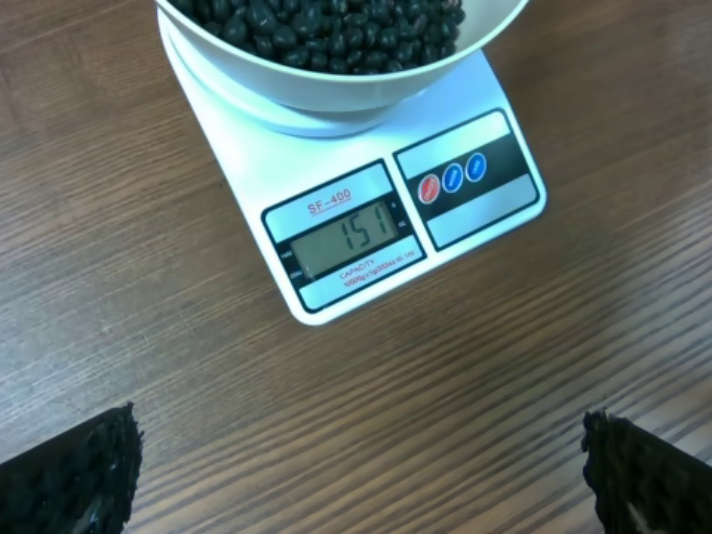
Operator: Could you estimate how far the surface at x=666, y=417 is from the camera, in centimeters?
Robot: 27.3 centimeters.
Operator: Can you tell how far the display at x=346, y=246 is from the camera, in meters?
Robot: 0.239 meters.
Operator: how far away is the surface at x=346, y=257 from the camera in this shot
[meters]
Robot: 0.239 meters.
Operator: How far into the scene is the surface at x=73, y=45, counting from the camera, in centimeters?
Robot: 25.2 centimeters.
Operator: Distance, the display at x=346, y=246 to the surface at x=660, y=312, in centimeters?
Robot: 19.5 centimeters.
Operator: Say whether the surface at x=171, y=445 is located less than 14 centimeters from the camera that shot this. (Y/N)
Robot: N.
